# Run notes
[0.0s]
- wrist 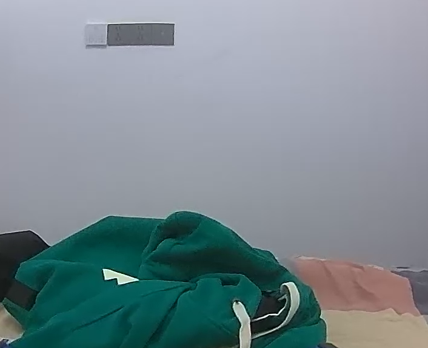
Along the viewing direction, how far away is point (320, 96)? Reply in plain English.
It's 1.86 metres away.
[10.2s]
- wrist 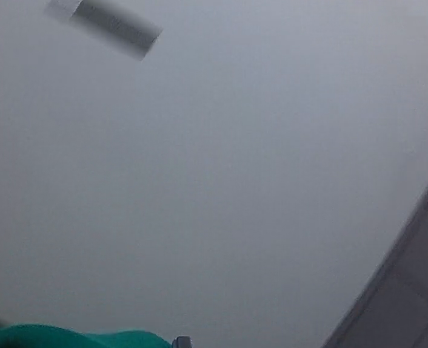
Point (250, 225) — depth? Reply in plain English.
I'd say 1.66 metres.
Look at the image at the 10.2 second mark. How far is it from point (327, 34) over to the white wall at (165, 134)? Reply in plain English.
The distance is about 0.70 metres.
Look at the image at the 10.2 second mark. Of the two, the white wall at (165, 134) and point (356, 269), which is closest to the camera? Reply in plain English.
The white wall at (165, 134), I think.
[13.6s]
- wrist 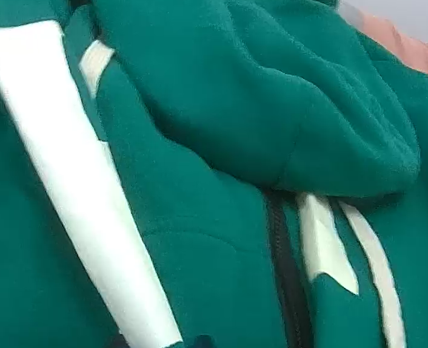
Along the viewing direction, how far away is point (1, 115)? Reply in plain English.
It's roughly 0.21 metres from the lens.
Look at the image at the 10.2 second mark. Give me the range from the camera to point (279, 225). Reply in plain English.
Somewhere near 1.68 metres.
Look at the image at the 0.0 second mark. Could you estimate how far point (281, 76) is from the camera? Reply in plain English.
The depth is 1.84 metres.
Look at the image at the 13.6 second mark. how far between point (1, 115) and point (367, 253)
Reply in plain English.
That's roughly 0.20 metres.
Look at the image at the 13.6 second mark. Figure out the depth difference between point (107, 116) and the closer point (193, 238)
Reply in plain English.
That's about 0.03 metres.
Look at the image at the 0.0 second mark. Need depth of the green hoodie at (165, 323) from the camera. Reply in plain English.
Maybe 0.55 metres.
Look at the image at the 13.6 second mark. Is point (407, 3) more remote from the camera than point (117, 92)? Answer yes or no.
yes
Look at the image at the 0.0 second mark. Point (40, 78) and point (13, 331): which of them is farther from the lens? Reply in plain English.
Point (40, 78) sits farther back.
